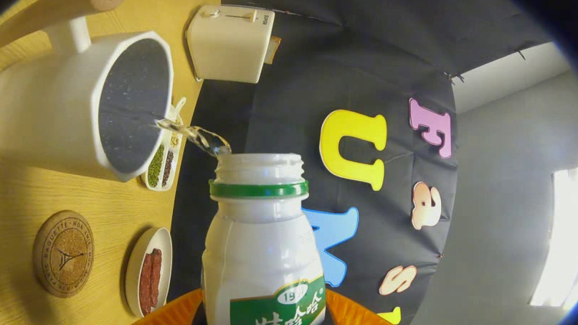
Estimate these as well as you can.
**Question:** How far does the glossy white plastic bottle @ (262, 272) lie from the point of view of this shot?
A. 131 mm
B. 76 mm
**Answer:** B

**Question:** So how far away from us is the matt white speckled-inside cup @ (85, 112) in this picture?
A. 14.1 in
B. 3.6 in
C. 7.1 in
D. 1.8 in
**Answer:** D

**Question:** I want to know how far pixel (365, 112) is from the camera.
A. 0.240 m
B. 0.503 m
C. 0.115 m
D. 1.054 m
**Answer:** D

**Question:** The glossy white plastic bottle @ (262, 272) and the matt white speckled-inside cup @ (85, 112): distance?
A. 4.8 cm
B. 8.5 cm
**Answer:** B

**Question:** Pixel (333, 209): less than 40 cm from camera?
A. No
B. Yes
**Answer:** A

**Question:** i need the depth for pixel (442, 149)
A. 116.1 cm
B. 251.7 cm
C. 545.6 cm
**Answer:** A

